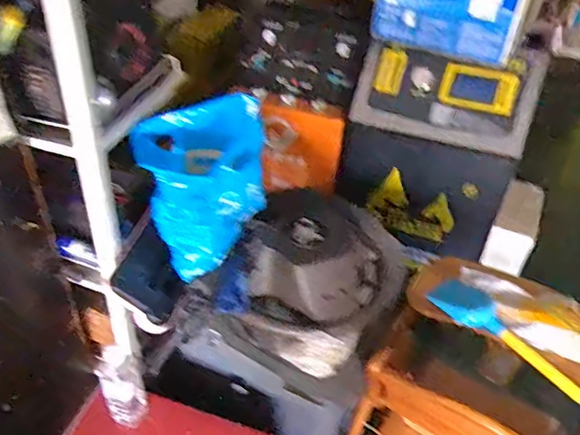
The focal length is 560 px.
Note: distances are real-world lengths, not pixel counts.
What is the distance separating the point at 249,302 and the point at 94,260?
34.3 cm

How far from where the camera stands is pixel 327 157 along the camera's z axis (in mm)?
2043

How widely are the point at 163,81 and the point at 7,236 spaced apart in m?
0.438

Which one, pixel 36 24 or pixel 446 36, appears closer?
pixel 36 24

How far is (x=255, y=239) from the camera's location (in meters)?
1.128

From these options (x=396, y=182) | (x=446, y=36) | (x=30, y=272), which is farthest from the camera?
(x=396, y=182)

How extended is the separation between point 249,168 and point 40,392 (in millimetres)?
797

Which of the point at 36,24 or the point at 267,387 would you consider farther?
the point at 267,387

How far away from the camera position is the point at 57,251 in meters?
1.137

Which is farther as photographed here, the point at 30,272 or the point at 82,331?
the point at 82,331

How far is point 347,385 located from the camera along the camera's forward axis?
4.245 ft

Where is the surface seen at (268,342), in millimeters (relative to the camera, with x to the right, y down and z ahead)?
(-45, 251, 1120)

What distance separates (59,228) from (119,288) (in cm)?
19.8

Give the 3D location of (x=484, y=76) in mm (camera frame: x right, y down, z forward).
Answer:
(597, -435, 1774)

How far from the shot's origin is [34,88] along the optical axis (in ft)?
3.191

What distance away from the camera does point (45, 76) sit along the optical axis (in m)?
0.965

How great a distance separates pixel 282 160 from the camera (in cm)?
207.3

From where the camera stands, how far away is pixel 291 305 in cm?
105.8

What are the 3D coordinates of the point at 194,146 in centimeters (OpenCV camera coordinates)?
(-18.8, -14.0, 109.0)

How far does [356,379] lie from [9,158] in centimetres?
87.4

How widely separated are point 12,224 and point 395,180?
131.2 cm

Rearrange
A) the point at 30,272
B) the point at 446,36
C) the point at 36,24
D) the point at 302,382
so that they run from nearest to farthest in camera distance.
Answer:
the point at 36,24 → the point at 30,272 → the point at 302,382 → the point at 446,36

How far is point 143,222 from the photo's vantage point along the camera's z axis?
1130 mm
